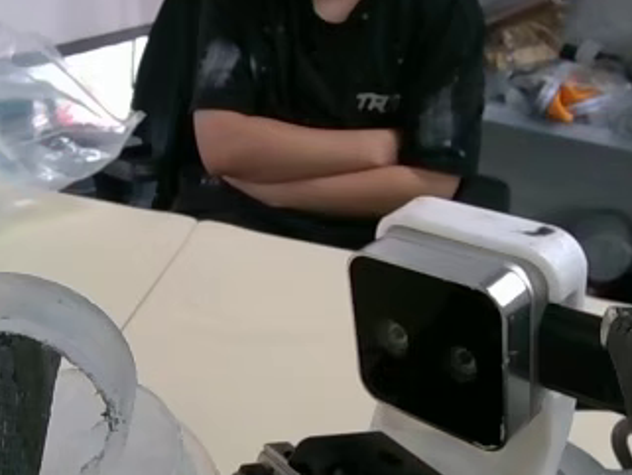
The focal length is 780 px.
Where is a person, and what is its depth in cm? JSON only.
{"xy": [310, 34], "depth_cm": 99.9}
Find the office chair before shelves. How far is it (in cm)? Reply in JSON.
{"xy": [170, 66], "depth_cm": 109.2}
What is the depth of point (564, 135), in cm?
144.1
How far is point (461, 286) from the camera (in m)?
0.153
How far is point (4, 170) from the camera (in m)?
0.631
